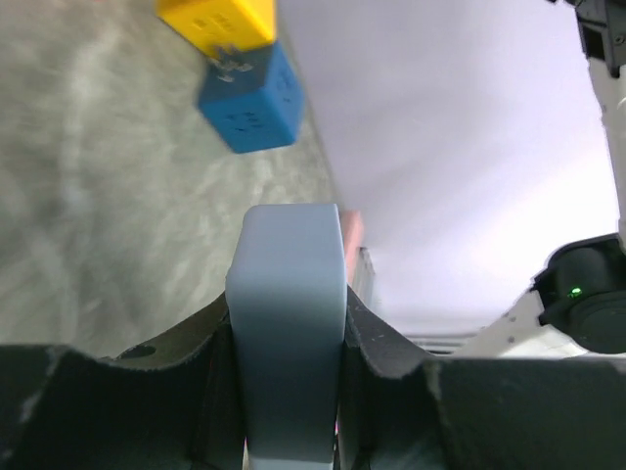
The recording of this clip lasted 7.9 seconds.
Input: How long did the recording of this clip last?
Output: The recording lasted 7.9 seconds.
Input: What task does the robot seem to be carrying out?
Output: It seems to be picking up or moving a block with its gripper.
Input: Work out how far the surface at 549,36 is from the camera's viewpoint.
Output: 42.5 cm
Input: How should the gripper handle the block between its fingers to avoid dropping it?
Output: It should keep a firm, even grip on opposite sides and move the block slowly.
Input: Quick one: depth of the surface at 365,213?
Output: 66.6 cm
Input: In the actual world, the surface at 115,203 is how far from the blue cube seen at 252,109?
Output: 11.9 cm
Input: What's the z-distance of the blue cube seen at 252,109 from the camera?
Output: 27.6 cm
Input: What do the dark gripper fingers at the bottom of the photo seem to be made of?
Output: They seem to be made of black plastic or rubber.
